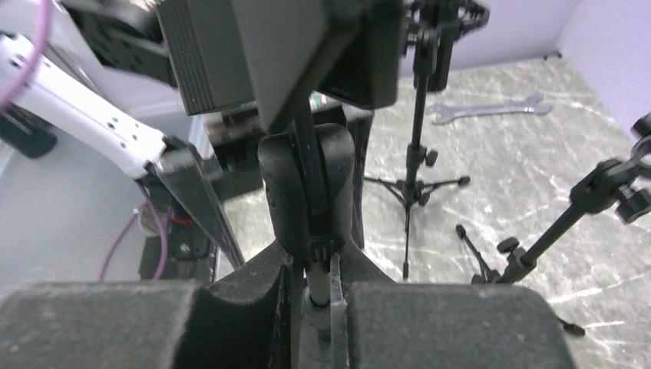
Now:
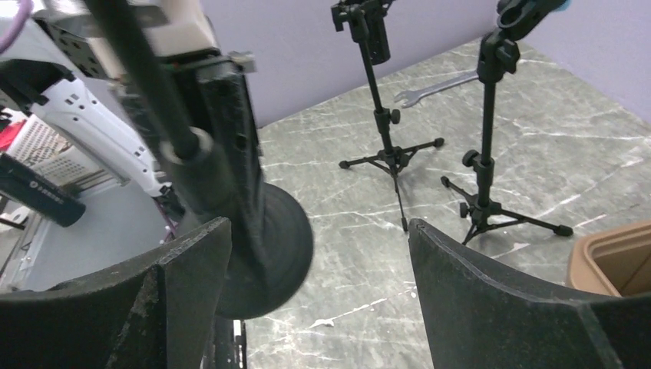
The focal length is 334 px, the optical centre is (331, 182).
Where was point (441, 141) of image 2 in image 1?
[467, 179]
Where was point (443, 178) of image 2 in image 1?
[459, 227]
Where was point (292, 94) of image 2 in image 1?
hidden
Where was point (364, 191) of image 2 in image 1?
[368, 215]
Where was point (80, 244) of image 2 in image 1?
[44, 185]
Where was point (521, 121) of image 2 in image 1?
[559, 180]
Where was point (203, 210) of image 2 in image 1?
moved
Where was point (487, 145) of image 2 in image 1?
[539, 252]
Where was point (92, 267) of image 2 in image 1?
[54, 217]
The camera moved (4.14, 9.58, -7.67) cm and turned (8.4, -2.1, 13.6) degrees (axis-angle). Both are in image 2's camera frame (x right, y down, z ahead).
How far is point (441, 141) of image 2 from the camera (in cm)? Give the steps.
Same point in image 1: (467, 179)
Lens distortion: small
Corrected for the turn = (467, 179) rotated by (-8.4, 2.1, -13.6) degrees = (483, 194)
Parallax in y = 194 - 141 = 53 px
Pixels from centre = 194 - 182 = 12 px
Depth = (focal length × move down - pixels from centre × move ahead) / parallax = (334 × 9.58 - 12 × (-7.67)) / 53 = (3199.72 - (-92.04)) / 53 = 3291.76 / 53 = 62.1 cm
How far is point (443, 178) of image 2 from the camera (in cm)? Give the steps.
Same point in image 1: (459, 227)
Lens distortion: small
Corrected for the turn = (459, 227) rotated by (-8.4, 2.1, -13.6) degrees = (490, 244)
Parallax in y = 244 - 178 = 66 px
Pixels from centre = 244 - 182 = 62 px
Depth = (focal length × move down - pixels from centre × move ahead) / parallax = (334 × 9.58 - 62 × (-7.67)) / 66 = (3199.72 - (-475.54)) / 66 = 3675.26 / 66 = 55.7 cm
